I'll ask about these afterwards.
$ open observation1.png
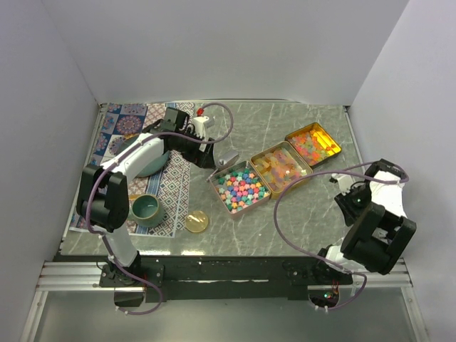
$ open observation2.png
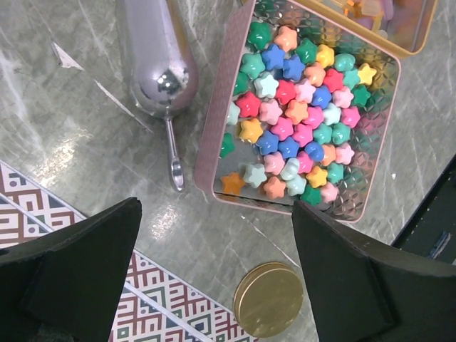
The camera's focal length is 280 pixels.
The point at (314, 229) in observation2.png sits 0.114 m from the camera.
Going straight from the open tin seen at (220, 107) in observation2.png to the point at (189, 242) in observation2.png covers 0.133 m.
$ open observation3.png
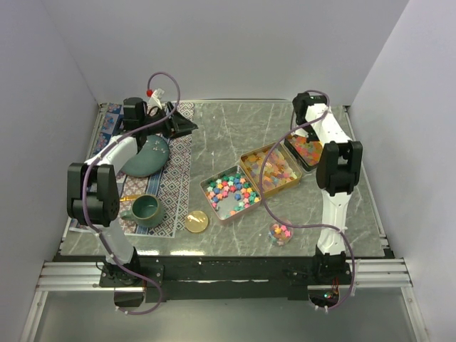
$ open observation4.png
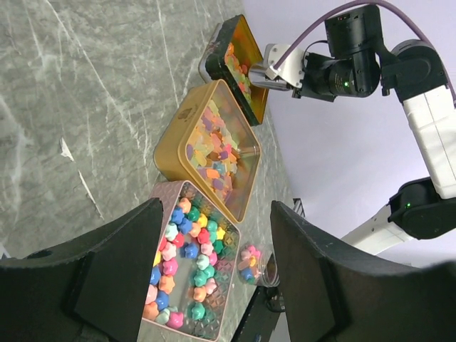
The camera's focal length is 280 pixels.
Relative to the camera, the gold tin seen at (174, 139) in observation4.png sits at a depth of 0.385 m.
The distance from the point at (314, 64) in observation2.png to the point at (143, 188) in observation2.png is 0.206 m.
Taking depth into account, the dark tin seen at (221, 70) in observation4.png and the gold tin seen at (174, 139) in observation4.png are 0.180 m apart.
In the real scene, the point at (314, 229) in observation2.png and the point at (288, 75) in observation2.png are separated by 0.192 m, point to point.
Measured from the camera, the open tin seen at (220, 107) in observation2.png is 0.228 m away.
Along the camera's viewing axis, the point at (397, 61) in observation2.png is 0.272 m out.
